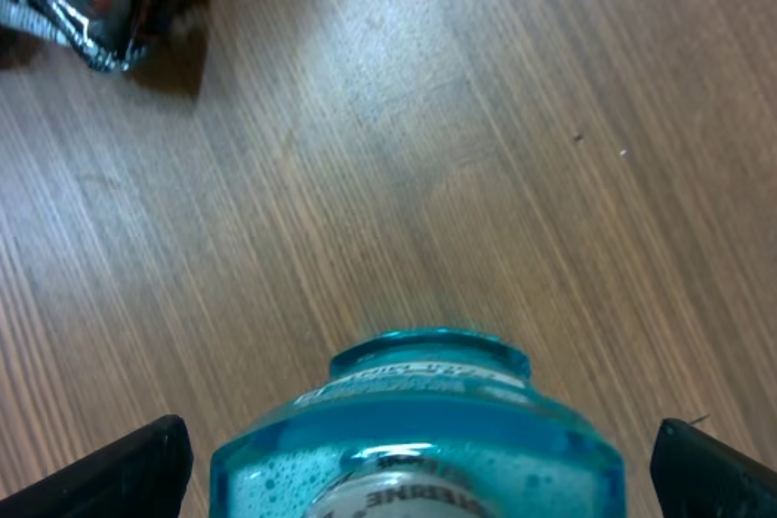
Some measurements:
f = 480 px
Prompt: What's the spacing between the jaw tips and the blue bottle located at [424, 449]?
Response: About 0.7 in straight-line.

